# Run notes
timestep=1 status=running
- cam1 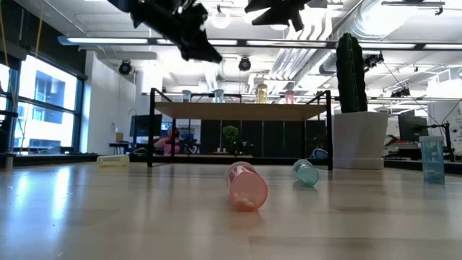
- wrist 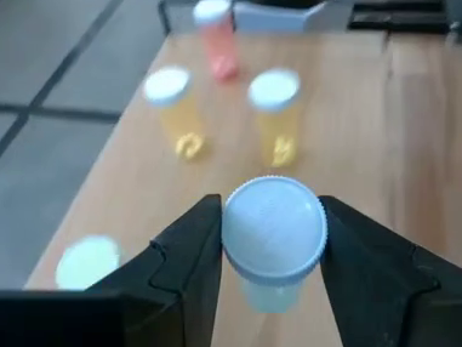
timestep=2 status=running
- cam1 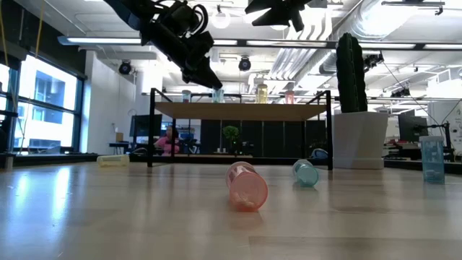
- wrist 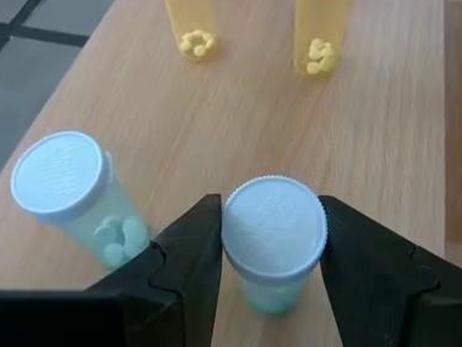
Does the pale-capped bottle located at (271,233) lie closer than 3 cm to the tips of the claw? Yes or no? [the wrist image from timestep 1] Yes.
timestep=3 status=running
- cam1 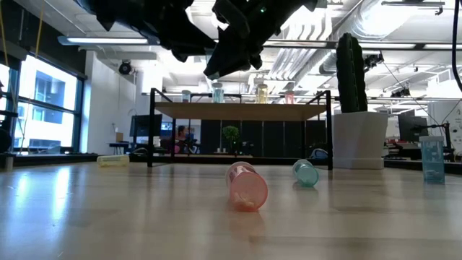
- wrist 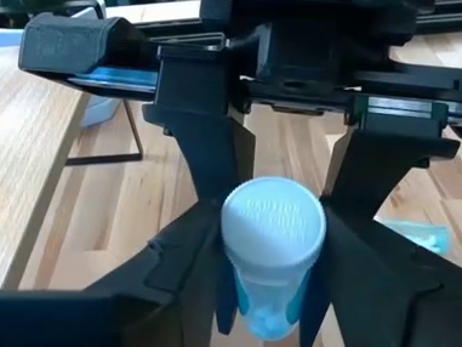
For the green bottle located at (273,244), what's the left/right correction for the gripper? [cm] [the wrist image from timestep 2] 0.2 cm to the left.
